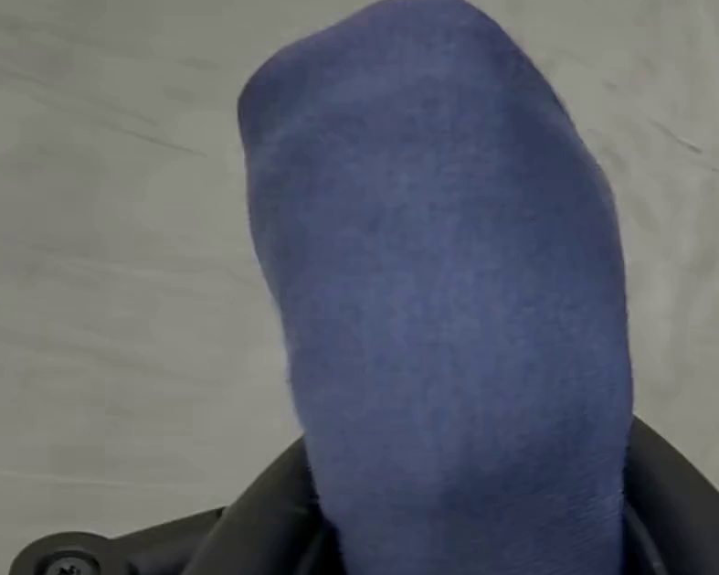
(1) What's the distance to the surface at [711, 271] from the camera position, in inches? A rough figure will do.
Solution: Seen from the camera, the surface at [711, 271] lies at a depth of 15 in.
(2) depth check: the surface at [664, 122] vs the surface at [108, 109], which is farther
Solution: When the surface at [664, 122] and the surface at [108, 109] are compared by camera distance, the farther is the surface at [664, 122].
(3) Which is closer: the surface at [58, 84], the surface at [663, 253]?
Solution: Between the surface at [58, 84] and the surface at [663, 253], the one more in the foreground is the surface at [58, 84].
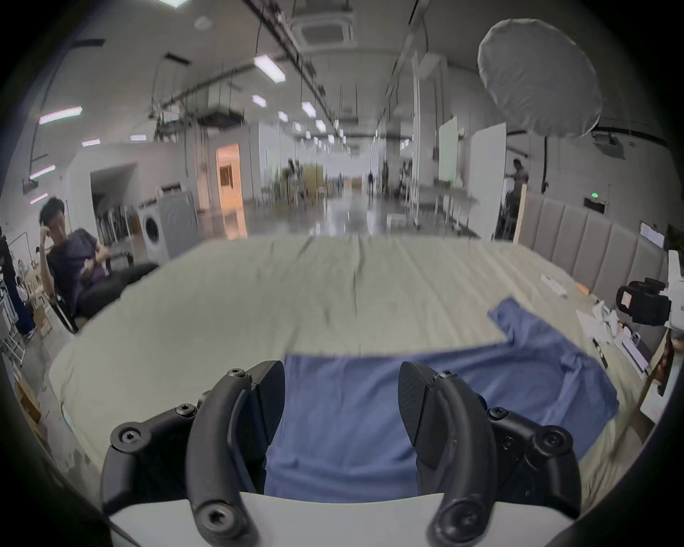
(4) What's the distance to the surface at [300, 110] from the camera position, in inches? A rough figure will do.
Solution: Seen from the camera, the surface at [300, 110] lies at a depth of 224 in.
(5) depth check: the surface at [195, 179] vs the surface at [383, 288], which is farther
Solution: When the surface at [195, 179] and the surface at [383, 288] are compared by camera distance, the farther is the surface at [195, 179].
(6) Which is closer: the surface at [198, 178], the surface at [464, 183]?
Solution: Between the surface at [198, 178] and the surface at [464, 183], the one more in the foreground is the surface at [464, 183].
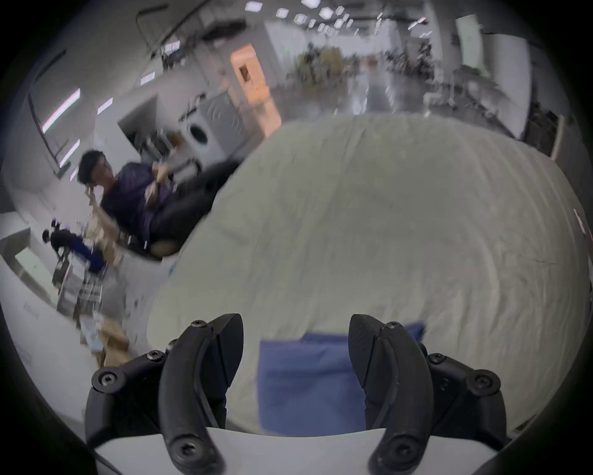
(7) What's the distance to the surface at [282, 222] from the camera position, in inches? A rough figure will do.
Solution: Seen from the camera, the surface at [282, 222] lies at a depth of 17 in.
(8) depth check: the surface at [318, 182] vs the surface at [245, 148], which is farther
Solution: When the surface at [318, 182] and the surface at [245, 148] are compared by camera distance, the farther is the surface at [245, 148].
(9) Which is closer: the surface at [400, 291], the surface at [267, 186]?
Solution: Between the surface at [400, 291] and the surface at [267, 186], the one more in the foreground is the surface at [400, 291].
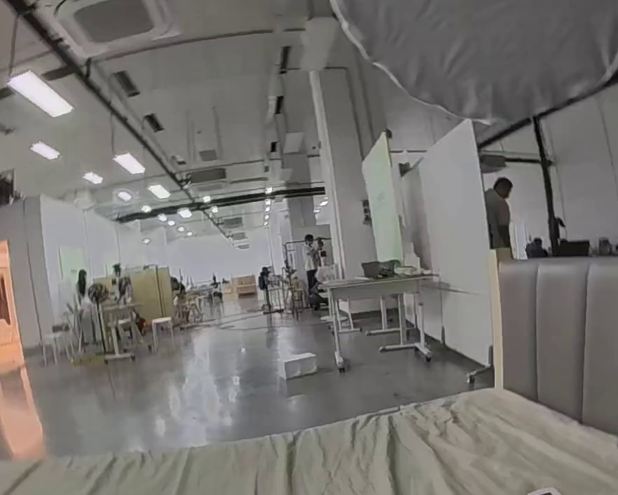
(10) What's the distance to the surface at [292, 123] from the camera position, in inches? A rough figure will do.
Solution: Seen from the camera, the surface at [292, 123] lies at a depth of 296 in.
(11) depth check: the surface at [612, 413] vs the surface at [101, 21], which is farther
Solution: When the surface at [612, 413] and the surface at [101, 21] are compared by camera distance, the farther is the surface at [101, 21].
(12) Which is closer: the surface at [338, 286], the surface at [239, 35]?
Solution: Between the surface at [338, 286] and the surface at [239, 35], the one more in the foreground is the surface at [338, 286].
